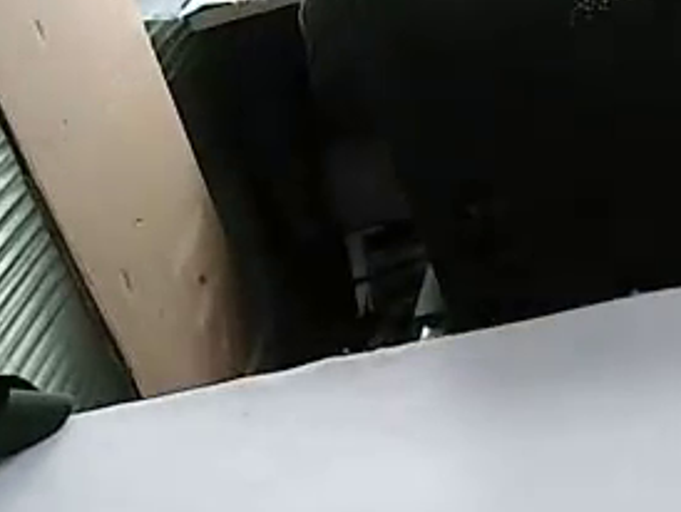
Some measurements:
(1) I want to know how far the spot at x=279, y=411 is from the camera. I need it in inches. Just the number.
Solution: 23.2
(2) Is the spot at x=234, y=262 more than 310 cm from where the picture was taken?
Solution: Nope.
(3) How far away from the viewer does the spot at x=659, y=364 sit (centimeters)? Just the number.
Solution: 52.2
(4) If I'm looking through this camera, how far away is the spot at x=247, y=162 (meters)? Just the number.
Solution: 1.637
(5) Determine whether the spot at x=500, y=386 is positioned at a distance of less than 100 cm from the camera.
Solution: Yep.
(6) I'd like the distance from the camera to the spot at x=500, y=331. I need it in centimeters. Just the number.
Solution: 59.1
